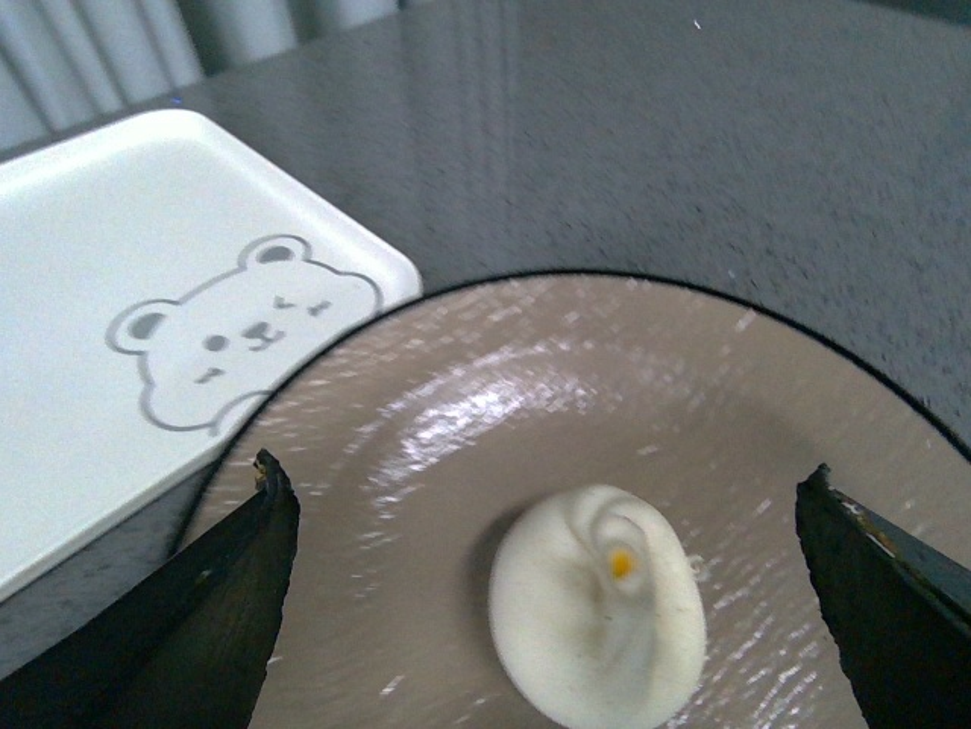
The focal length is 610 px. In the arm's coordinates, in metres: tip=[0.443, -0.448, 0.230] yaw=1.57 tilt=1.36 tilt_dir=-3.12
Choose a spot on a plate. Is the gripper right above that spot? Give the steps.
Plate: at (493, 395)
Spot straight below the gripper: (541, 643)
Error right in the image ~ -0.011 m
Error up in the image ~ 0.088 m
Image right, in the arm's axes = (cos(yaw), sin(yaw)) = (cos(1.57), sin(1.57)) = (0.001, 1.000)
Image up, in the arm's axes = (-sin(yaw), cos(yaw)) = (-1.000, 0.001)
Move = error right * image right + error up * image up = -0.011 * (0.001, 1.000) + 0.088 * (-1.000, 0.001) = (-0.088, -0.011) m
Target = tip + move = (0.443, -0.448) + (-0.088, -0.011) = (0.355, -0.459) m
Distance to move = sqrt((-0.088)**2 + (-0.011)**2) = 0.089 m
Lined up (within 0.02 m)? 0.089 >= 0.02, so no
